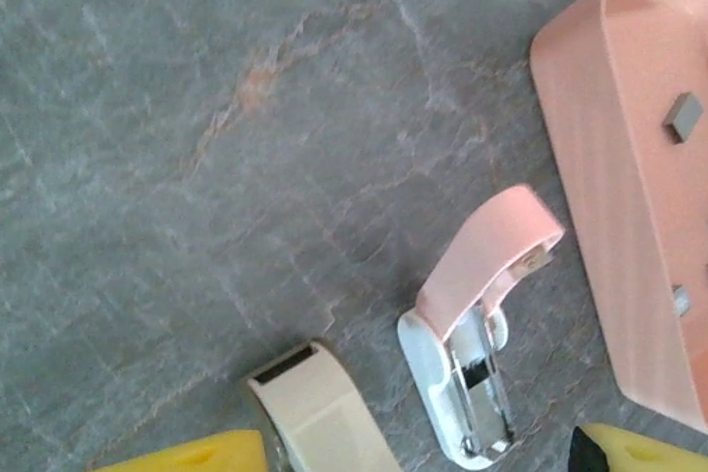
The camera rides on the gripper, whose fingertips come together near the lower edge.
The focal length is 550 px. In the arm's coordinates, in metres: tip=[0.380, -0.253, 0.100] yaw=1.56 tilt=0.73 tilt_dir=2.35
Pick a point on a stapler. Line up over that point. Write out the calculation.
Stapler: at (475, 341)
Where the gripper would land: (305, 397)
Offset right in the image: about 0.062 m
Offset up in the image: about 0.009 m
Image right, in the arm's axes = (cos(yaw), sin(yaw)) = (cos(1.56), sin(1.56)) = (0.011, 1.000)
Image up, in the arm's axes = (-sin(yaw), cos(yaw)) = (-1.000, 0.011)
Move = offset right * image right + offset up * image up = 0.062 * (0.011, 1.000) + 0.009 * (-1.000, 0.011) = (-0.008, 0.062) m
Goal = tip + move = (0.380, -0.253) + (-0.008, 0.062) = (0.372, -0.191) m
Distance to move = sqrt((-0.008)^2 + 0.062^2) = 0.063 m
Lined up before the move (within 0.02 m)? 0.063 >= 0.02, so no
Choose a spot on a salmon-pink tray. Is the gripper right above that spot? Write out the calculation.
Salmon-pink tray: at (627, 236)
Where the gripper would land: (305, 397)
Offset right in the image: about 0.122 m
Offset up in the image: about 0.043 m
Image right, in the arm's axes = (cos(yaw), sin(yaw)) = (cos(1.56), sin(1.56)) = (0.011, 1.000)
Image up, in the arm's axes = (-sin(yaw), cos(yaw)) = (-1.000, 0.011)
Move = offset right * image right + offset up * image up = 0.122 * (0.011, 1.000) + 0.043 * (-1.000, 0.011) = (-0.042, 0.122) m
Goal = tip + move = (0.380, -0.253) + (-0.042, 0.122) = (0.338, -0.131) m
Distance to move = sqrt((-0.042)^2 + 0.122^2) = 0.129 m
Lined up (within 0.02 m)? 0.129 >= 0.02, so no
